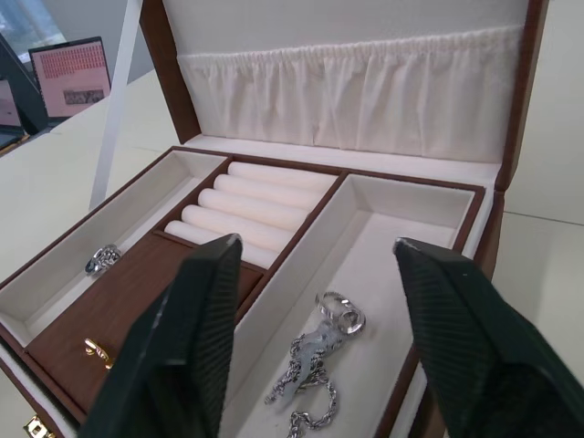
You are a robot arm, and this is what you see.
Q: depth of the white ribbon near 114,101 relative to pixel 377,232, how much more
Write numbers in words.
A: five centimetres
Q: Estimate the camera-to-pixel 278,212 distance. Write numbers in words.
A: eighteen centimetres
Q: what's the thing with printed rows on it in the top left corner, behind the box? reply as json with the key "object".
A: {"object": "pink desk calendar"}
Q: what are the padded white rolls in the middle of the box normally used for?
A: they're normally used for holding rings in the slots between them.
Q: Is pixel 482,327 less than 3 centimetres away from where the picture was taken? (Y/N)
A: N
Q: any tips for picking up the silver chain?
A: lift it gently, avoid tangling it
